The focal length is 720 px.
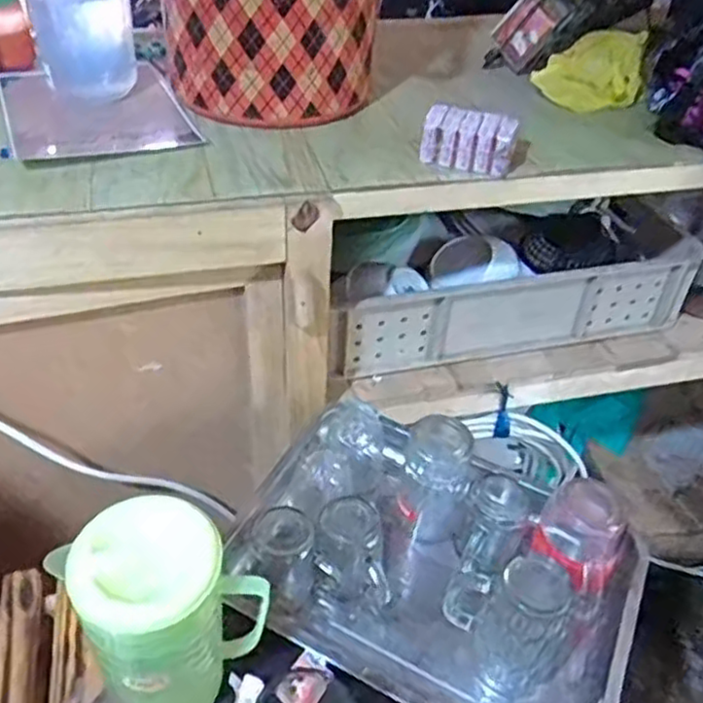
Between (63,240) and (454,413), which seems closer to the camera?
(63,240)

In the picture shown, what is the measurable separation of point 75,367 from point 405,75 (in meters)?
0.665

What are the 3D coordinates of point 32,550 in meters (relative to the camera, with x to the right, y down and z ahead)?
(-0.433, 0.269, 0.983)

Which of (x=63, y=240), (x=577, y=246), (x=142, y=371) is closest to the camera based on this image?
(x=63, y=240)

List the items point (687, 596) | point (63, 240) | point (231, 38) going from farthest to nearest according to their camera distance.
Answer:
point (687, 596) → point (231, 38) → point (63, 240)

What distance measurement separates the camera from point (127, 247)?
741mm

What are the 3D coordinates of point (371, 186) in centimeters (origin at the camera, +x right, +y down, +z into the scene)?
(2.2, -18.2, 78.4)

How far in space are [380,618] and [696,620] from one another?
3.494 ft

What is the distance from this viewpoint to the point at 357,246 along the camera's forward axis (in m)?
1.132

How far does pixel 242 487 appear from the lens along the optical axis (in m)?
1.013

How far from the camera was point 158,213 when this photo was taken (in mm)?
722

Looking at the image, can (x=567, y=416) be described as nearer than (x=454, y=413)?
No

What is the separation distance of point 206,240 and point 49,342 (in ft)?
0.768

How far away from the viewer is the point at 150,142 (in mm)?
838

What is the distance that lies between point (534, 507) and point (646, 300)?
17.75 inches

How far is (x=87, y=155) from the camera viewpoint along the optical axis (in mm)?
805

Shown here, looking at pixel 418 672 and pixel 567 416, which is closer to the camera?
pixel 418 672

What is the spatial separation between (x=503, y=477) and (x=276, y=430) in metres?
0.323

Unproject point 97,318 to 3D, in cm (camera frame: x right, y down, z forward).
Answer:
(-29.2, -3.8, 81.8)

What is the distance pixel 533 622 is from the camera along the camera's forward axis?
615 mm

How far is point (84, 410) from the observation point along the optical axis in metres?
0.890

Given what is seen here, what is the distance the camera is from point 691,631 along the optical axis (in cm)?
152.0

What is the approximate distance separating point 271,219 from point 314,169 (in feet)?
0.300
